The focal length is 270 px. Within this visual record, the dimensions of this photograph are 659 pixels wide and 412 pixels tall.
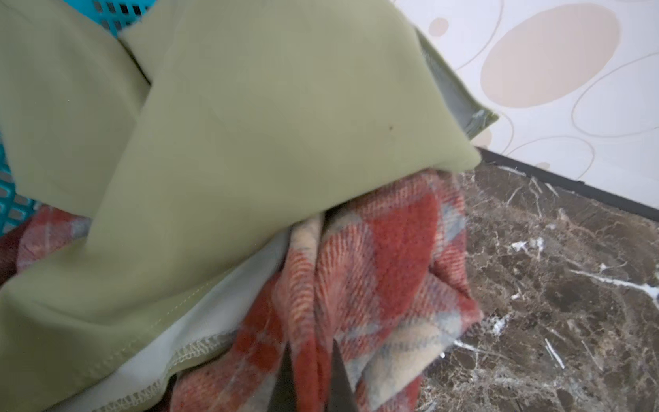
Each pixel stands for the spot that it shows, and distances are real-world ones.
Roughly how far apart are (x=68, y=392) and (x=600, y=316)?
45.1 centimetres

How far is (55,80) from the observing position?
0.129m

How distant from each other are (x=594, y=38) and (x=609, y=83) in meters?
0.060

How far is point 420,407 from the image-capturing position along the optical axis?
23.2 cm

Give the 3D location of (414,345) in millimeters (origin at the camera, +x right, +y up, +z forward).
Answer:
(32, -50, 106)

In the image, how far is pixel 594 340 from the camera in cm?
29.3

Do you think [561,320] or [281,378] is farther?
[561,320]

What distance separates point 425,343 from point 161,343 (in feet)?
0.397

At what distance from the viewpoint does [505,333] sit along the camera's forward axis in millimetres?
274

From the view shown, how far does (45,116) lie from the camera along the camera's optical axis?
13.3 centimetres

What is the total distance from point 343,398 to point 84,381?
13.6 cm

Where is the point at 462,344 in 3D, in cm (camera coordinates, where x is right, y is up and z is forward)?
(12.3, -12.1, 26.0)

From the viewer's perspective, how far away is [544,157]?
0.382 metres

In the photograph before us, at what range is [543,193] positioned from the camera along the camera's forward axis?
351mm

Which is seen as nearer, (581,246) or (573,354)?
(573,354)

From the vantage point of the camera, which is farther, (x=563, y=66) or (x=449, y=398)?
(x=563, y=66)

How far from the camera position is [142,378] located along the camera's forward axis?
0.122 m
